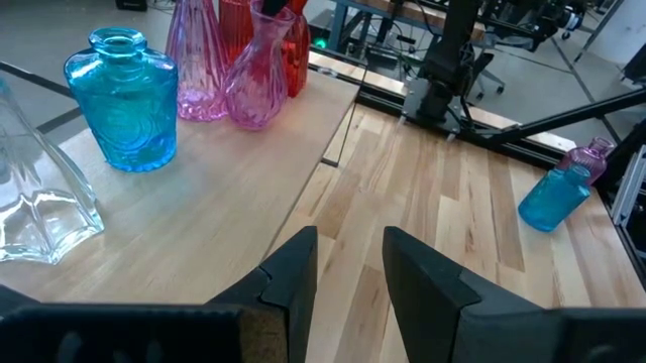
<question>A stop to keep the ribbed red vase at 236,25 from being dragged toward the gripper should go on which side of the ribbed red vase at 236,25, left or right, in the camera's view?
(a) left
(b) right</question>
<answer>(b)</answer>
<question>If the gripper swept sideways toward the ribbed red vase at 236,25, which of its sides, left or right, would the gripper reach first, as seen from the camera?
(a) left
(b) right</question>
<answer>(b)</answer>
